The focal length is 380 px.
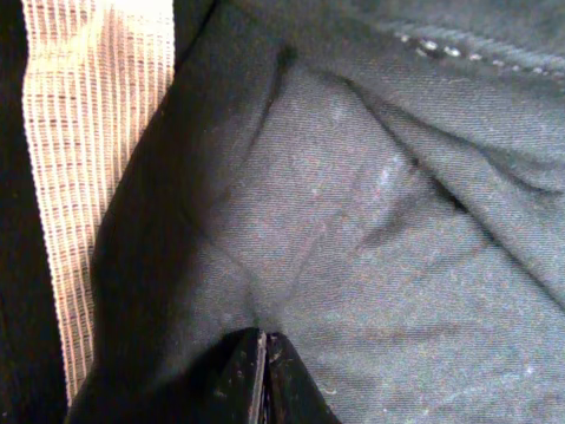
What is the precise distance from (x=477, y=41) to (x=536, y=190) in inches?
1.88

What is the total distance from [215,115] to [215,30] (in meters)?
0.020

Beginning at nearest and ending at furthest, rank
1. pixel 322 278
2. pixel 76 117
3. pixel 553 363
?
pixel 76 117, pixel 322 278, pixel 553 363

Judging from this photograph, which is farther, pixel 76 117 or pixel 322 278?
pixel 322 278

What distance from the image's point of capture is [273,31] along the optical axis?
9.2cm

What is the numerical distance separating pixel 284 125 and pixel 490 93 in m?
0.057

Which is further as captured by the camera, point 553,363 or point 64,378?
point 553,363

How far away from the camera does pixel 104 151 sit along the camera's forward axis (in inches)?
3.26

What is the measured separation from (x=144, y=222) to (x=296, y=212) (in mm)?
37

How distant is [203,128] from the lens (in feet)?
0.290

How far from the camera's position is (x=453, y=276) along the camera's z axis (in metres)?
0.114

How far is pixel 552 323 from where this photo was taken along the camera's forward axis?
0.411ft

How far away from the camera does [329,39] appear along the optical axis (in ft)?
0.307

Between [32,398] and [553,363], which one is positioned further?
[553,363]

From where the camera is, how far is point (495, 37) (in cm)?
10.1

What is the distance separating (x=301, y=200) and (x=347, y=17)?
0.149ft

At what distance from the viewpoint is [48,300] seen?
3.29 inches

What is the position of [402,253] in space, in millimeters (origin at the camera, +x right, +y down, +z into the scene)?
(33, 11, 107)

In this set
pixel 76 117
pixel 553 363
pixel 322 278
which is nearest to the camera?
pixel 76 117

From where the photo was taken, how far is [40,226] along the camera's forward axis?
0.081 metres

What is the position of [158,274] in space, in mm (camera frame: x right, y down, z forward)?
(-29, 15, 89)

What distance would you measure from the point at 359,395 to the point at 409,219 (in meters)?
0.052

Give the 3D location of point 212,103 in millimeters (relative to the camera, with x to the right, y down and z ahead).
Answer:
(-16, -25, 88)
